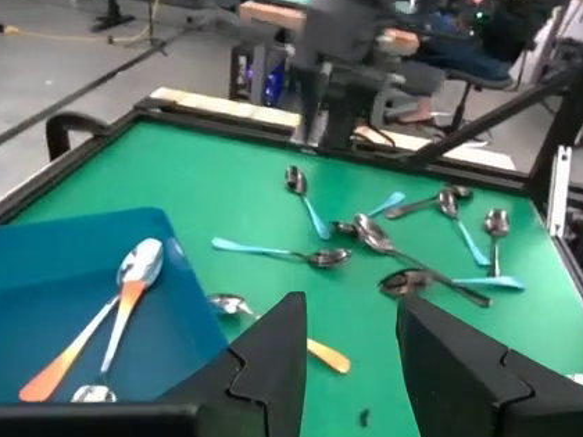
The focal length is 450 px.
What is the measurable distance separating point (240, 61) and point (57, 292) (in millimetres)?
2394

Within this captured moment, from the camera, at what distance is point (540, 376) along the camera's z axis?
63mm

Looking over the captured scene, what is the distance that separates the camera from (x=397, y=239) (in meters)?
0.616

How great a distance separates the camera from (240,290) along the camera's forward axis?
1.615 ft

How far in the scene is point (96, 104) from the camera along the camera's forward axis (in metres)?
2.755

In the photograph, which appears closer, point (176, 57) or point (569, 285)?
point (569, 285)

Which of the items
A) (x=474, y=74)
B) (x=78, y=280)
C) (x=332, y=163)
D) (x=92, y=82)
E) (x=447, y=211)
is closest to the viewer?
(x=78, y=280)

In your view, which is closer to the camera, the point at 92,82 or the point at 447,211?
the point at 447,211

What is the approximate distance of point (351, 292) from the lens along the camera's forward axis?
51.1 centimetres

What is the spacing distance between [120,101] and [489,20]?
83.72 inches

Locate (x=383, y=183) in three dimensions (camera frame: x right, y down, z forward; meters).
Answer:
(0.154, -0.057, 0.743)

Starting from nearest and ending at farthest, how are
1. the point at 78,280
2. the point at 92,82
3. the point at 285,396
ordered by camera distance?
1. the point at 285,396
2. the point at 78,280
3. the point at 92,82

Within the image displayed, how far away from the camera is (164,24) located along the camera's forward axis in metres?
4.344

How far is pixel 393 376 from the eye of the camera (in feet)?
1.355

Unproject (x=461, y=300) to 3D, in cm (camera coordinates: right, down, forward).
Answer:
(20.3, 9.8, 52.3)

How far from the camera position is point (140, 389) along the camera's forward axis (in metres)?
0.367

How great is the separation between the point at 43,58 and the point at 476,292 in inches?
138.92

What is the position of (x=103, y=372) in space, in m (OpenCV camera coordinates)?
(-0.155, 0.128, 0.373)

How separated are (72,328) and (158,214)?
0.455 feet

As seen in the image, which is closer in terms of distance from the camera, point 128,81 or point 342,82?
point 342,82

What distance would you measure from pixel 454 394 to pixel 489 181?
793 mm

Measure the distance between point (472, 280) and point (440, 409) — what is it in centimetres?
51.9

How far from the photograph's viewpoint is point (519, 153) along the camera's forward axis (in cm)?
288.8
